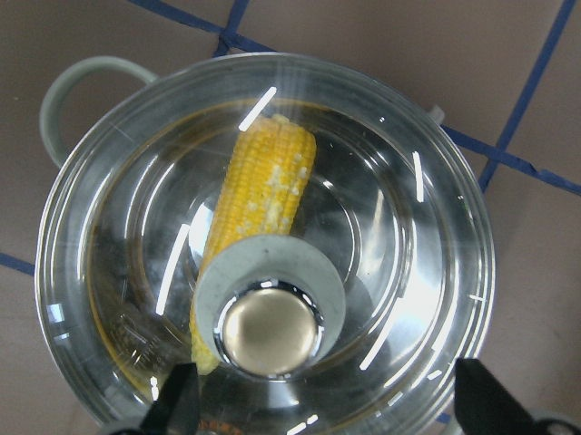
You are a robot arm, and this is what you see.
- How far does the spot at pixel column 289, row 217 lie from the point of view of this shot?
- That's 28 cm.
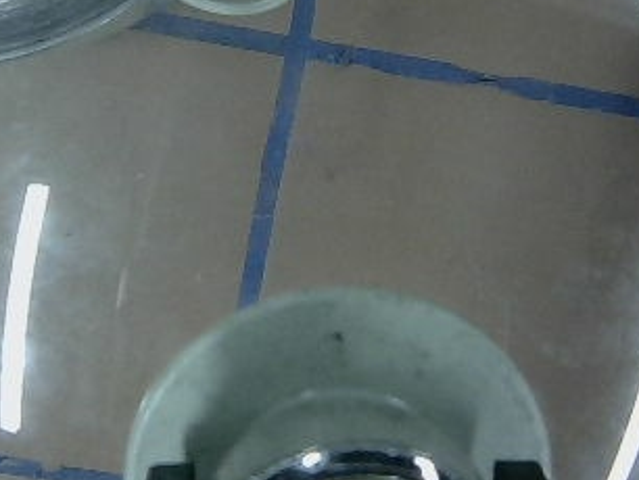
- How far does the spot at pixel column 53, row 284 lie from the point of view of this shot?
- That's 47 cm.
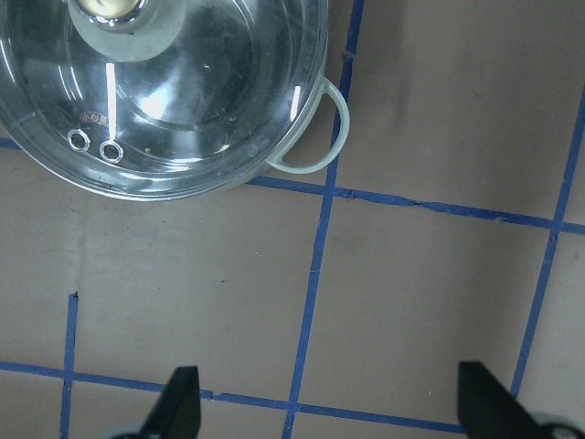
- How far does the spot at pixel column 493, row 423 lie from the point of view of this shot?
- That's 12 cm.
